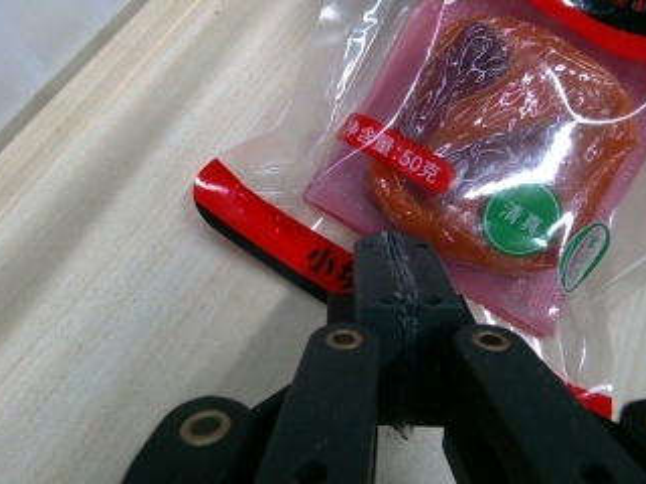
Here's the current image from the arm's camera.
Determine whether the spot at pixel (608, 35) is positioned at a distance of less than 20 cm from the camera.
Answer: yes
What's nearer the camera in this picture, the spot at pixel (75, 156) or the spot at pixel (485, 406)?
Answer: the spot at pixel (485, 406)
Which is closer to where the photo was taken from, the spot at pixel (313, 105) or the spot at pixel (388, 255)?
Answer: the spot at pixel (388, 255)
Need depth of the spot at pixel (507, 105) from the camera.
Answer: approx. 8.8 cm
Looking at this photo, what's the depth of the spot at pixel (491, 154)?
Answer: approx. 8.6 cm
